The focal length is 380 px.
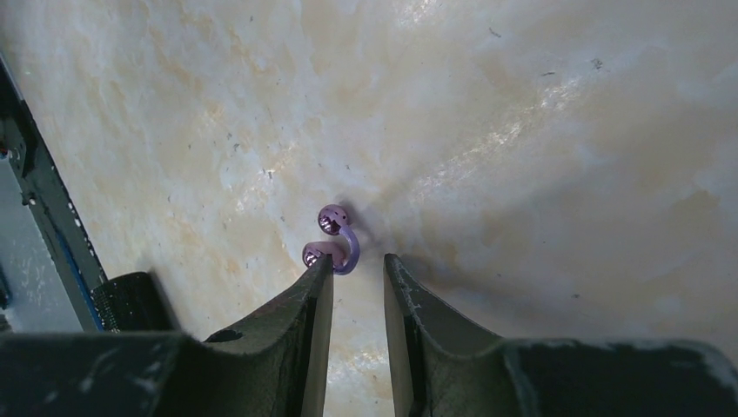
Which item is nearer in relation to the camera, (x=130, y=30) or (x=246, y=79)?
(x=246, y=79)

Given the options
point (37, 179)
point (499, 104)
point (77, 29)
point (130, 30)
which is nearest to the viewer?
point (499, 104)

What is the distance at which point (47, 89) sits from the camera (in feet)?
1.12

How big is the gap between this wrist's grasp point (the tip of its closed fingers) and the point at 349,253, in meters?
0.01

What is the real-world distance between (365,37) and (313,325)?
0.10 m

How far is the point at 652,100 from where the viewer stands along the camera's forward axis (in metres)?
0.09

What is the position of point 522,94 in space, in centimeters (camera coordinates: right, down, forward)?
(4.5, -3.4, 11.0)

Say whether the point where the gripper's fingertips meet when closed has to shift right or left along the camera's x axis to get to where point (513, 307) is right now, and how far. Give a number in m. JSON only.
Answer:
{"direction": "right", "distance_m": 0.052}

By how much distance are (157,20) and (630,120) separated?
0.24 metres

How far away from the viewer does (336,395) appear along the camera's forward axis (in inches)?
7.60

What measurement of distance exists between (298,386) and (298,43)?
5.25 inches

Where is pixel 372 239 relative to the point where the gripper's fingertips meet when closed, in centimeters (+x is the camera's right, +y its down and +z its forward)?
(0.5, -0.9, 0.6)

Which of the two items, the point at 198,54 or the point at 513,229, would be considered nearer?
the point at 513,229

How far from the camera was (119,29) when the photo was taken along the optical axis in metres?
0.24

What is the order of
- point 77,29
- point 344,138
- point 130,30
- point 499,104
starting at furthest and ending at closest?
point 77,29, point 130,30, point 344,138, point 499,104

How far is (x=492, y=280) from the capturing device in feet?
0.42

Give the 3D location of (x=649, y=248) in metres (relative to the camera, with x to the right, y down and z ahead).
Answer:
(0.075, 0.010, 0.100)

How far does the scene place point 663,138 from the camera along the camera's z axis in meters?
0.09

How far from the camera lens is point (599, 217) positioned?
0.10 meters

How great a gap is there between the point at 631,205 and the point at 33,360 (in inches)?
4.77

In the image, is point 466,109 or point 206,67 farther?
point 206,67

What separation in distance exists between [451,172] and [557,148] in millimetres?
34

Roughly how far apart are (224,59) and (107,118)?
0.16 meters

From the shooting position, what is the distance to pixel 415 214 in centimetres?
14.1

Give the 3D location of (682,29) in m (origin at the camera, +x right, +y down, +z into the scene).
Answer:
(0.073, -0.042, 0.087)

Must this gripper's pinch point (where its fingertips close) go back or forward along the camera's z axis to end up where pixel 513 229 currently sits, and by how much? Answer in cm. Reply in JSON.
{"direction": "back", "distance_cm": 2.8}

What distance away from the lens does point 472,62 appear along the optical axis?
116 mm
